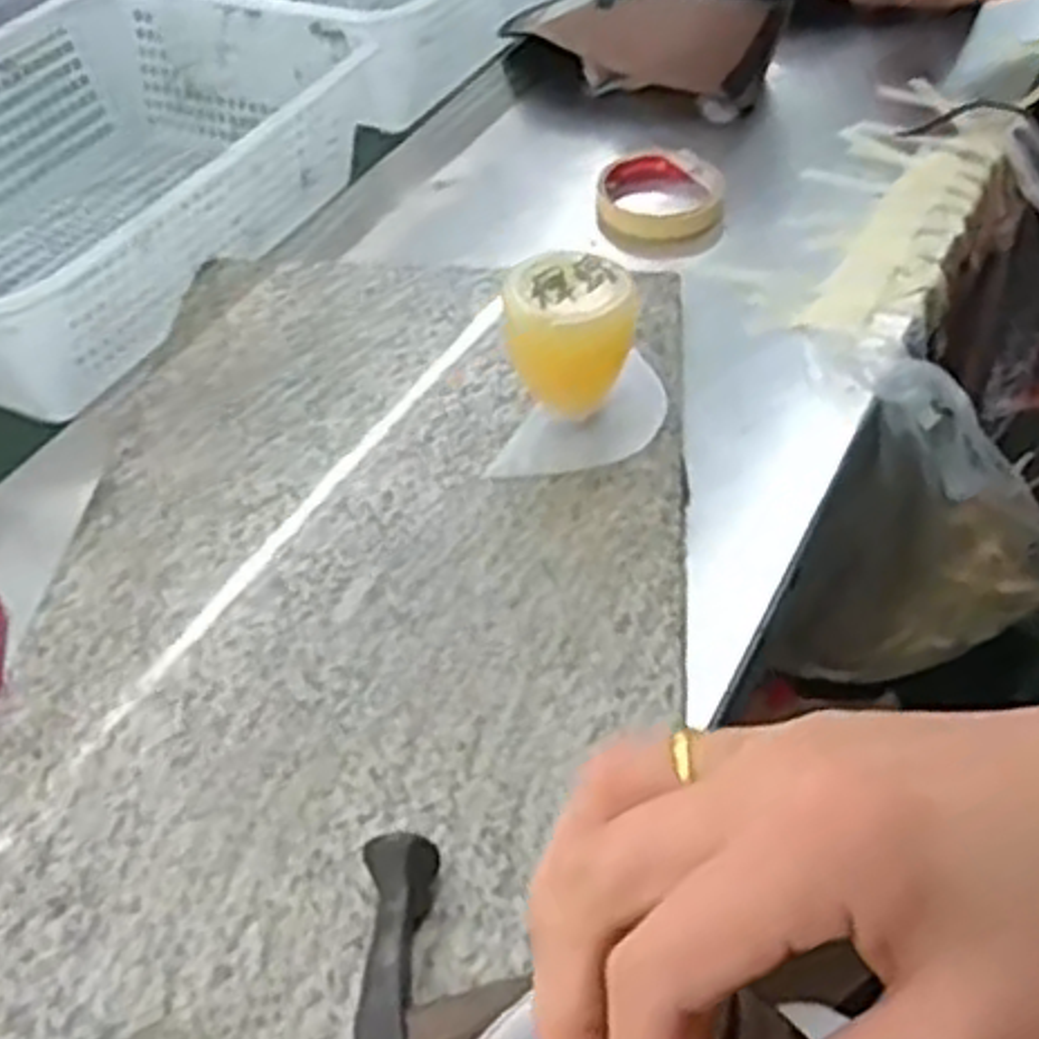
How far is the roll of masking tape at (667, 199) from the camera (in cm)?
86.9
